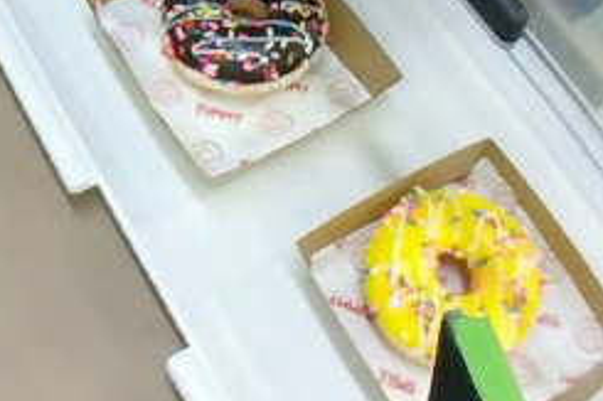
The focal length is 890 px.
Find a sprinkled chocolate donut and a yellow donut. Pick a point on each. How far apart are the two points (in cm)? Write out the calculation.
Sprinkled chocolate donut: pixel (247, 23), depth ≈ 48.7 cm
Yellow donut: pixel (449, 230), depth ≈ 42.8 cm
Difference in the image plane ≈ 14.4 cm
Depth difference = 48.7 - 42.8 = 5.9 cm
Straight-line distance = √(difference in the image plane² + depth difference²) = √(14.4² + 5.9²) = 15.6 cm
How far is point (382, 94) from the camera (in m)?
0.48
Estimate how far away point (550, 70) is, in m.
0.30
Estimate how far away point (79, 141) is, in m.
0.46
